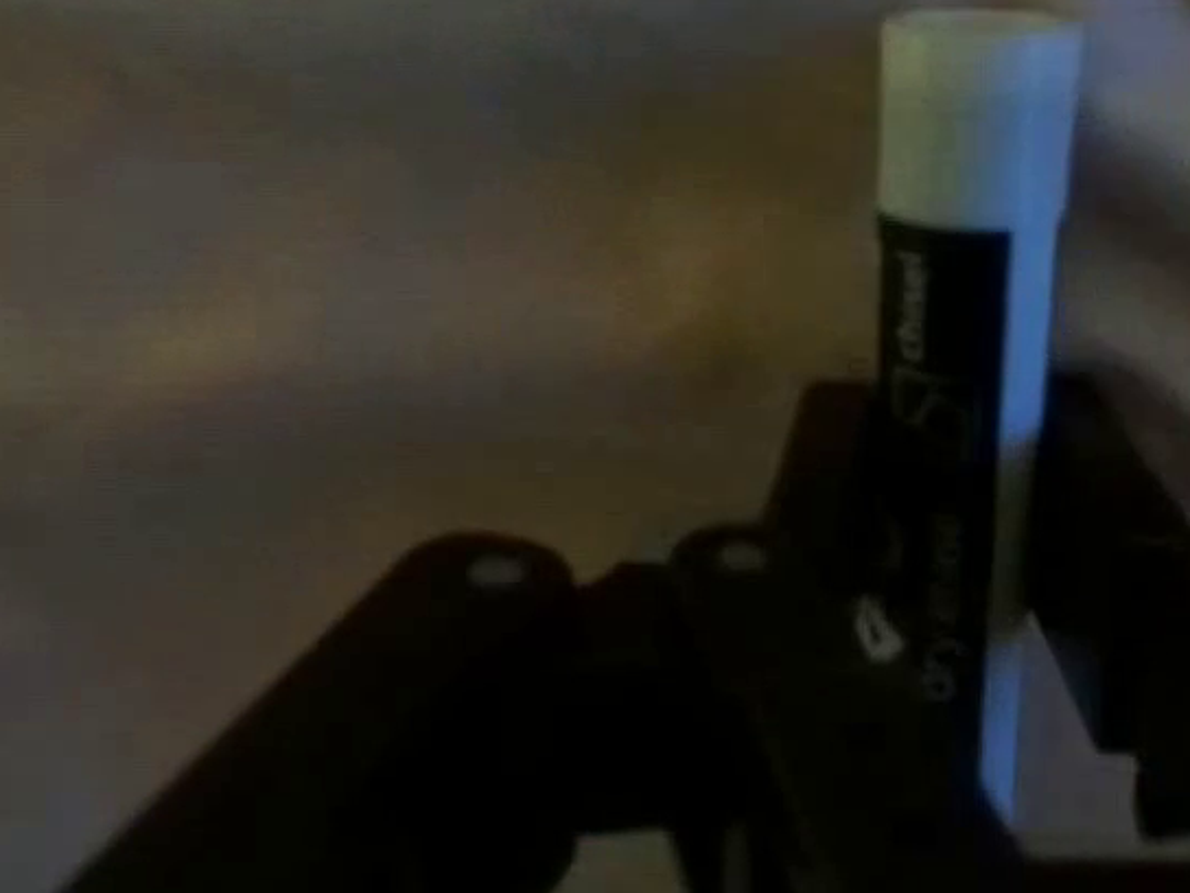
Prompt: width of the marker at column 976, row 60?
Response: 16 millimeters

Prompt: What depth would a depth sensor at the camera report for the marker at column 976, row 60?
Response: 147 millimeters

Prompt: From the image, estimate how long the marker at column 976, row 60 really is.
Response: 70 millimeters

